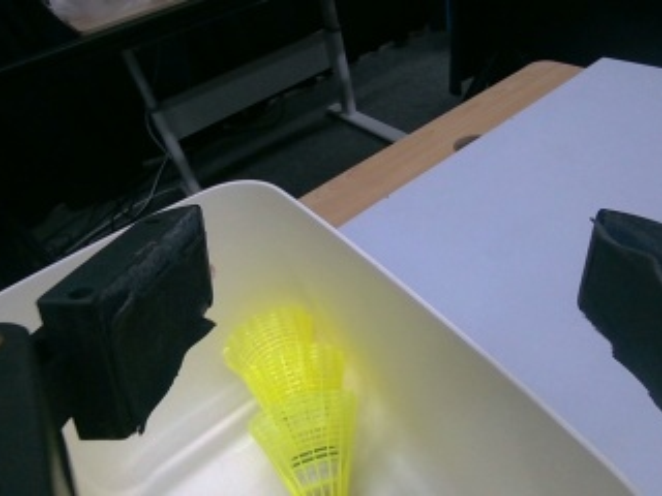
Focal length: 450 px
In terms of distance to the camera, between the yellow shuttlecocks at pixel (x=303, y=412) and the spot at (x=431, y=360) the larger belongs to the yellow shuttlecocks at pixel (x=303, y=412).
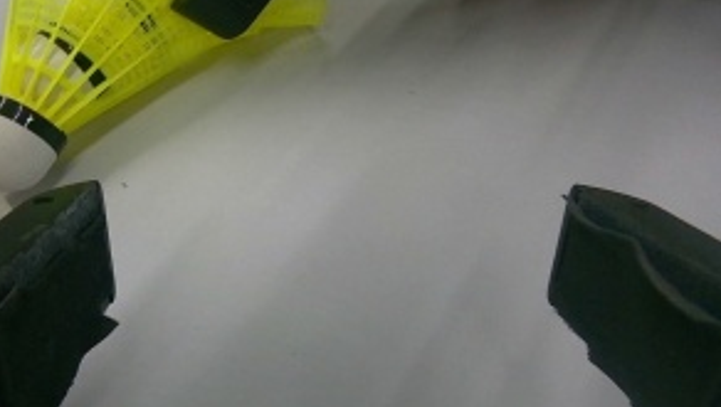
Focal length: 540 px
In terms of distance to the camera, between the shuttlecock at pixel (x=104, y=20) and the spot at (x=369, y=33) the larger belongs to the spot at (x=369, y=33).
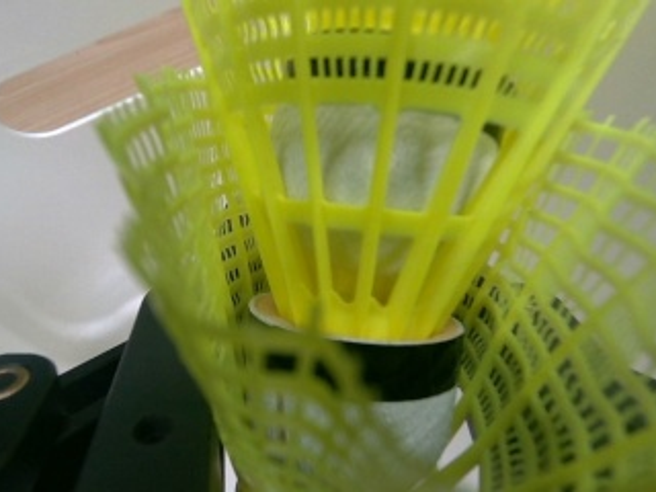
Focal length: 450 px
In terms of distance to the camera, between the spot at (x=68, y=128) and the spot at (x=97, y=324) the larger belongs to the spot at (x=97, y=324).
